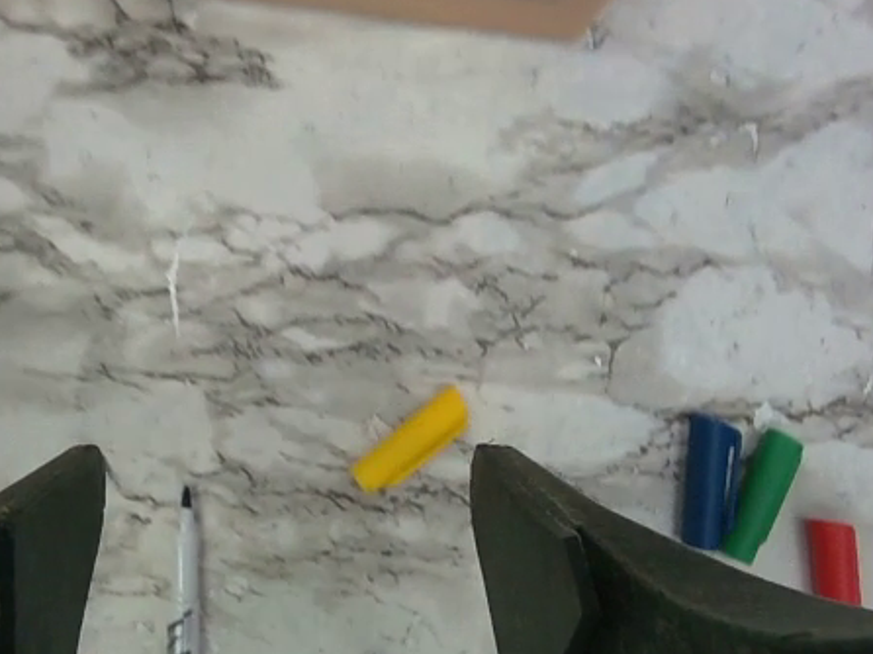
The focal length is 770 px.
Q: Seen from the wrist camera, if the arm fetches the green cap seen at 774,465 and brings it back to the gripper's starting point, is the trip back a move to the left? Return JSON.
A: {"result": "yes"}
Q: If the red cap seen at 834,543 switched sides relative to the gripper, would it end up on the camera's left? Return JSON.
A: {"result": "yes"}
